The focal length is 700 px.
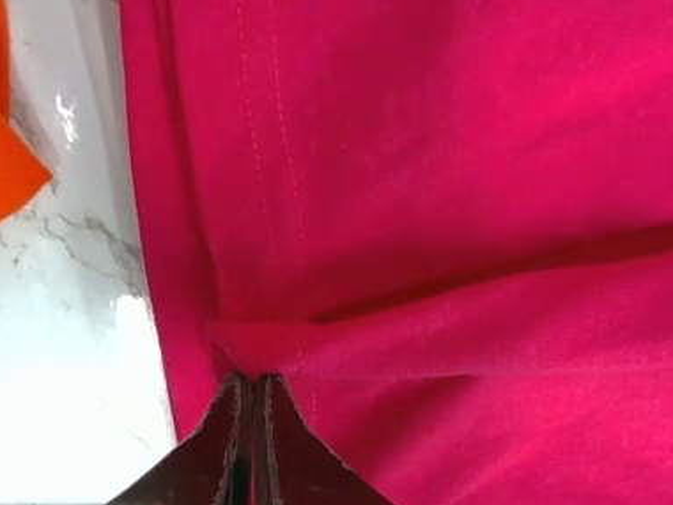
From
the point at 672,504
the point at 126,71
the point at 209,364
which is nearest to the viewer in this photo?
the point at 126,71

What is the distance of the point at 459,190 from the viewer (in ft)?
0.538

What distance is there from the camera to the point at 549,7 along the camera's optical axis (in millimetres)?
152

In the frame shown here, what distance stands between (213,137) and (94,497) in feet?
0.344

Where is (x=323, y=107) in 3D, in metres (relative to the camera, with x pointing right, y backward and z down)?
(-0.003, -0.152, -0.031)

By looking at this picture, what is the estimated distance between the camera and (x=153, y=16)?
0.138 m

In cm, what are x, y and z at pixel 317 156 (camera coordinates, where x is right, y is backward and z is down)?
(-0.4, -15.5, -2.1)

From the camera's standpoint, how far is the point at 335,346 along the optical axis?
0.525 feet

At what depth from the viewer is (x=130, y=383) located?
169mm

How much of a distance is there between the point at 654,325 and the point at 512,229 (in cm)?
4.3

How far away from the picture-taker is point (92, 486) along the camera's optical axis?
179 millimetres

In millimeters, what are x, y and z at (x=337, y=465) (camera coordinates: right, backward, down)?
(0, -92, 29)

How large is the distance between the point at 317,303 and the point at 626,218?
3.10 inches

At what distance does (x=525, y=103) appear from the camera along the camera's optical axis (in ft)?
0.522

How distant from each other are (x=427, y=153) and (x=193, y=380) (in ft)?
0.254

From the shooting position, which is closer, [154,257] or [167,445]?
[154,257]

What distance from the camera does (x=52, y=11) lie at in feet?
0.438

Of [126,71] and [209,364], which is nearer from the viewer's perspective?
[126,71]

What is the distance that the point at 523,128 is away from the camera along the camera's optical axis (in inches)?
6.37

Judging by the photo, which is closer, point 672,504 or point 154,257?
point 154,257

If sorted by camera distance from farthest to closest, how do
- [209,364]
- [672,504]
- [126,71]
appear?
[672,504]
[209,364]
[126,71]

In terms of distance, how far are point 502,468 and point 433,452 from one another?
0.024 metres

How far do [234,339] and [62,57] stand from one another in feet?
0.230
